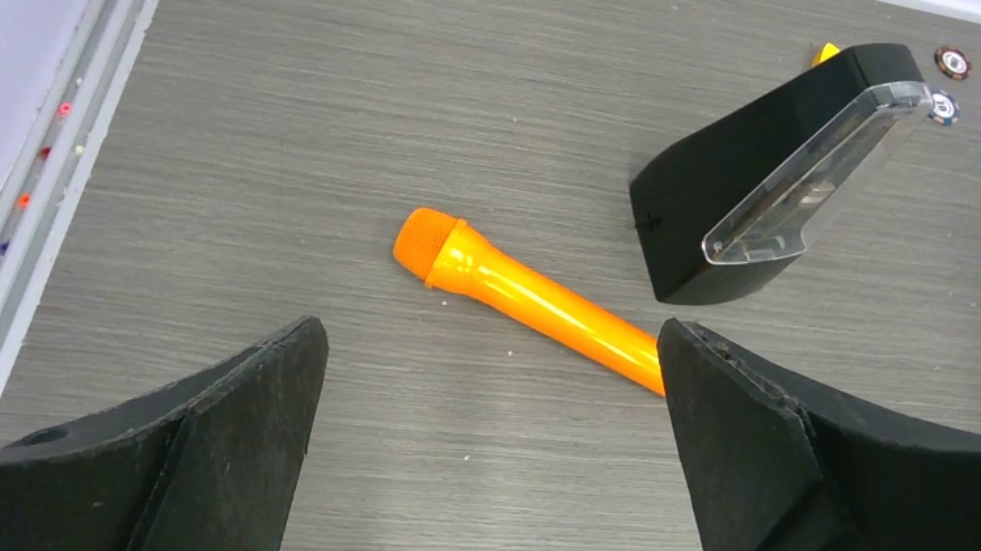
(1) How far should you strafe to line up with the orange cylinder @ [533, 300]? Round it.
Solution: 0.02 m right
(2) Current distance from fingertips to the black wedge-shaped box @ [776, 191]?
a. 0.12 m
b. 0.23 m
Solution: b
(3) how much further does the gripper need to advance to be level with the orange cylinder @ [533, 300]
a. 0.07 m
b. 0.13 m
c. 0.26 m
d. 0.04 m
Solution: b
